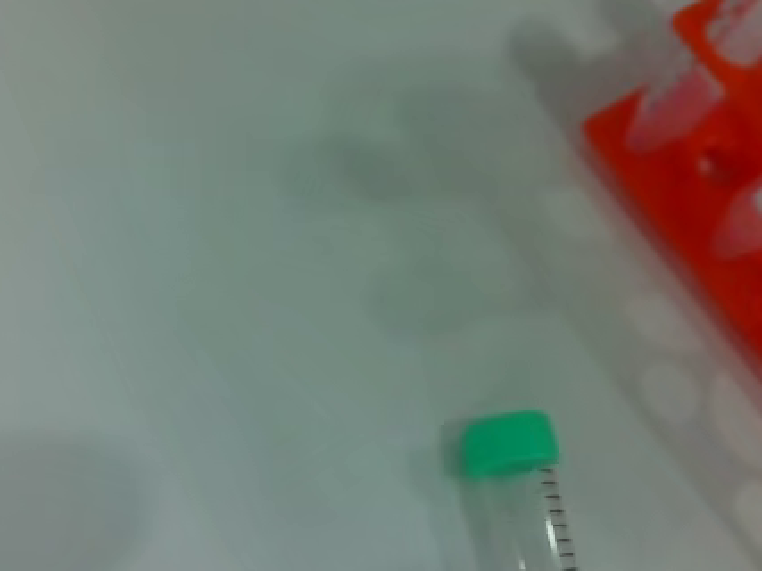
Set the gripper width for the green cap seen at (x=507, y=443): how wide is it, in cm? 1.3 cm
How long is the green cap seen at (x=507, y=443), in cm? 2.0 cm
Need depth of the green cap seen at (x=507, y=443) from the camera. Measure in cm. 23.2 cm
